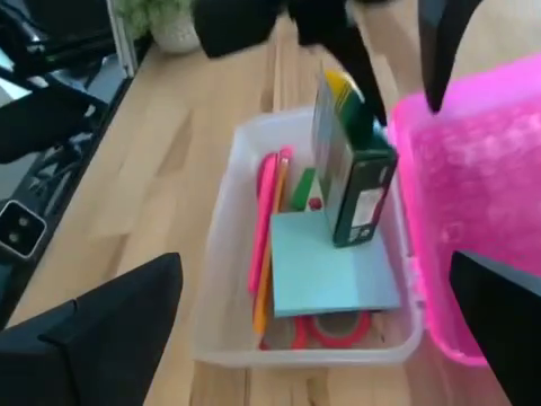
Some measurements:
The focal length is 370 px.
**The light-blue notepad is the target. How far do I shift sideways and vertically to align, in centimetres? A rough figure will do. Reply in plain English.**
2 cm right and 7 cm down should do it.

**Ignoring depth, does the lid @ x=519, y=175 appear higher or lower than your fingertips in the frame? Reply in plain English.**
The lid @ x=519, y=175 is higher in the frame.

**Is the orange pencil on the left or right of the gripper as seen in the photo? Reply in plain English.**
Left for the orange pencil.

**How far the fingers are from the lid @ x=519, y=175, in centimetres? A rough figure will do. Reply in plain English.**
roughly 22 cm

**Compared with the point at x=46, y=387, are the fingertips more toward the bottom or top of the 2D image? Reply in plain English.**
The fingertips are nearer the top of the 2D image than the point at x=46, y=387.

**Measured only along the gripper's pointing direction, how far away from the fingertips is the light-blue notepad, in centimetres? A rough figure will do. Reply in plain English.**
Something like 10 cm.

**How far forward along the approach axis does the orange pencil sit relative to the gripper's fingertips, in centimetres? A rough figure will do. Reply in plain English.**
It's 24 cm.

